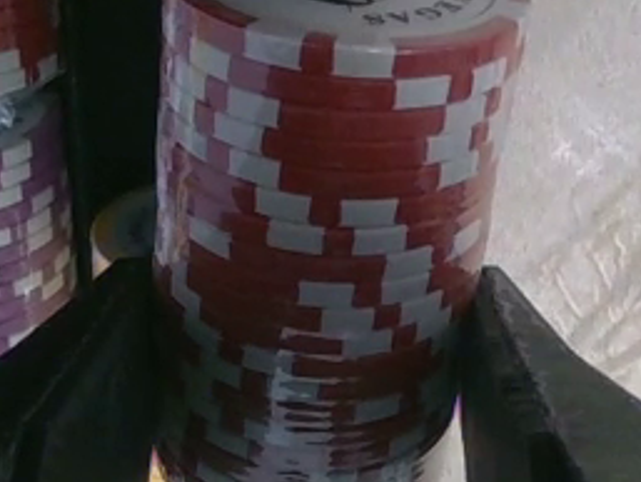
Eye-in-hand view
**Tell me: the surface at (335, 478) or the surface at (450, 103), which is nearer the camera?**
Looks like the surface at (450, 103).

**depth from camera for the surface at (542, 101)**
Looks like 8.1 inches.

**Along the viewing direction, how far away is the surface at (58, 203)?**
7.3 inches or so.

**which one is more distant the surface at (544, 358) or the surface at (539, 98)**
My answer is the surface at (539, 98).

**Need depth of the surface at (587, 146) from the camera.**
8.3 inches.

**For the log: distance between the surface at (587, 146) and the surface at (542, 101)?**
It comes to 0.5 inches.

